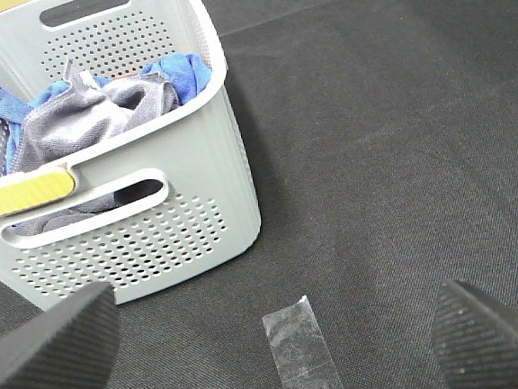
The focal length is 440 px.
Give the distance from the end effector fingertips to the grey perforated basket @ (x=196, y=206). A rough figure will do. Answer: 0.25 meters in a straight line.
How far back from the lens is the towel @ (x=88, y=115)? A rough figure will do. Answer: 0.42 meters.
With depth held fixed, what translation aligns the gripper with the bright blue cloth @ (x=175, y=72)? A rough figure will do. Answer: About 0.11 meters to the left and 0.02 meters up.
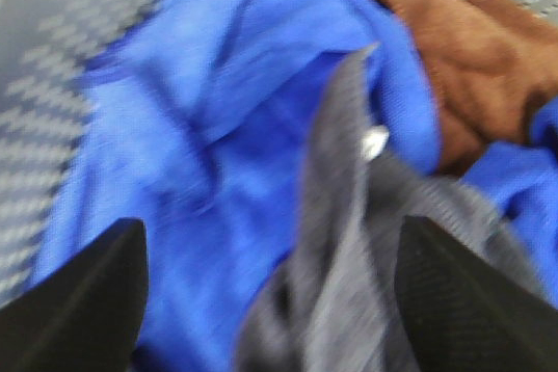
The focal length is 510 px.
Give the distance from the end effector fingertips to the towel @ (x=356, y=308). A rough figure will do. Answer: 0.06 meters in a straight line.
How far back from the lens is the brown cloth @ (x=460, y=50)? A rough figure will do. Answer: 0.25 meters.
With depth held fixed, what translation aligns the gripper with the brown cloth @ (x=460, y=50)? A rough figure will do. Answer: About 0.10 meters to the right and 0.01 meters up.
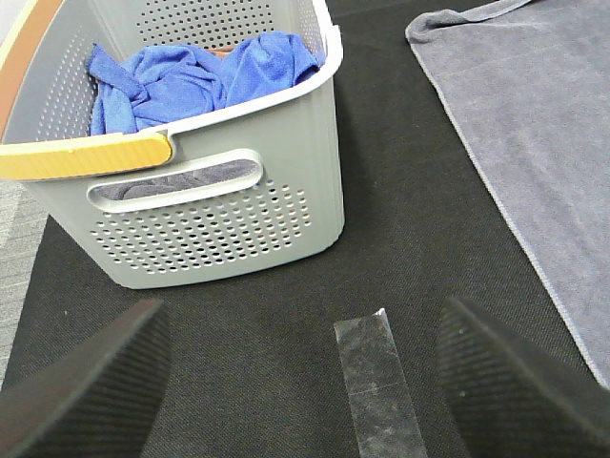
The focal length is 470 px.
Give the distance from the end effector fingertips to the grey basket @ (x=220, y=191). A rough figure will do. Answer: 0.22 meters in a straight line.
